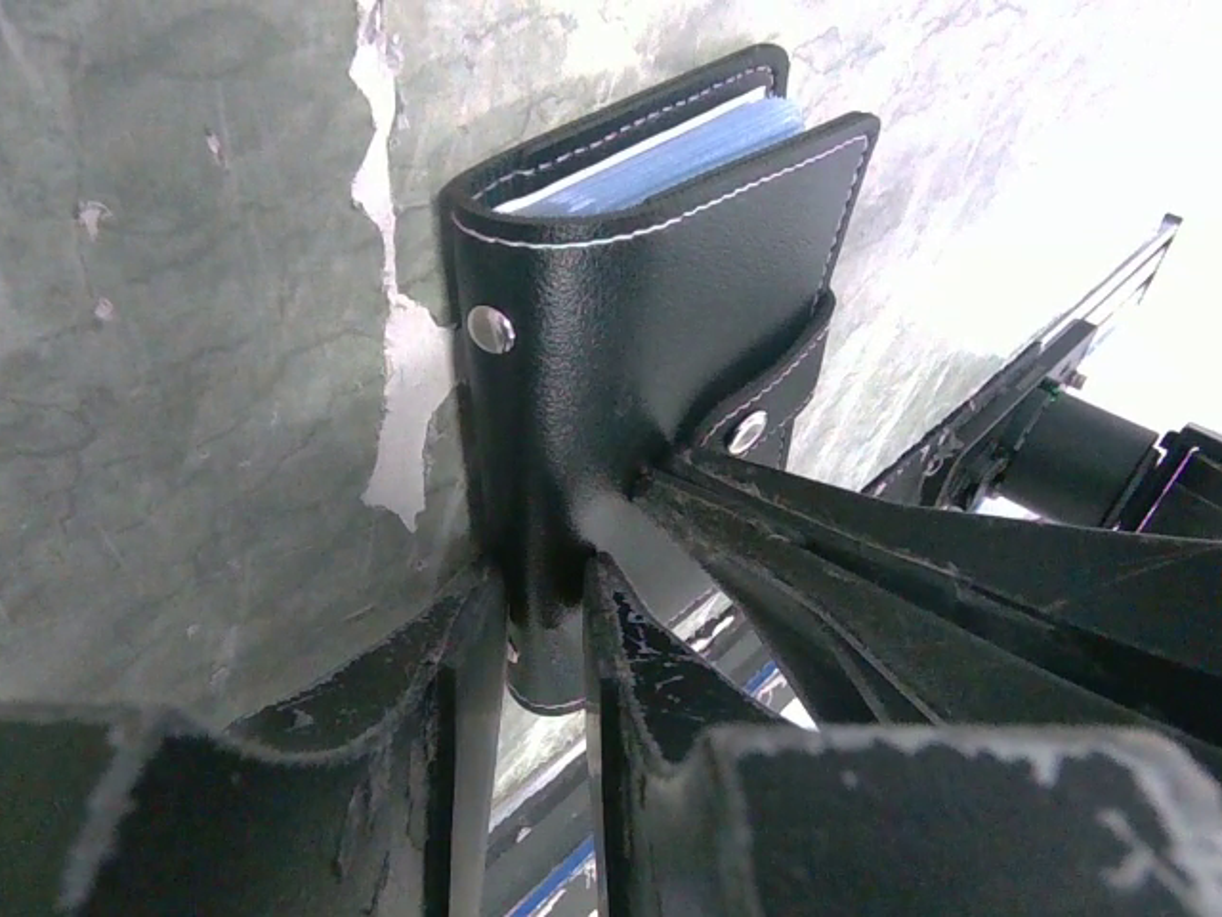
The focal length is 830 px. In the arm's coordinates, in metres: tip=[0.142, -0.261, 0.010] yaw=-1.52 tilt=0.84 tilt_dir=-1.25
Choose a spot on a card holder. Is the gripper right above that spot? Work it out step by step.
Card holder: pixel (642, 314)
Going straight down, the gripper lands at: (542, 560)
Error right in the image ≈ 0.009 m
Error up in the image ≈ 0.052 m
Image right, in the arm's axes = (cos(yaw), sin(yaw)) = (cos(-1.52), sin(-1.52)) = (0.051, -0.999)
Image up, in the arm's axes = (-sin(yaw), cos(yaw)) = (0.999, 0.051)
Move = error right · image right + error up · image up = 0.009 · (0.051, -0.999) + 0.052 · (0.999, 0.051) = (0.052, -0.006) m
New position = tip + move = (0.142, -0.261) + (0.052, -0.006) = (0.194, -0.267) m
Length of the move = √(0.052² + (-0.006)²) = 0.052 m
Lined up (within 0.02 m)? 0.052 ≥ 0.02, so no
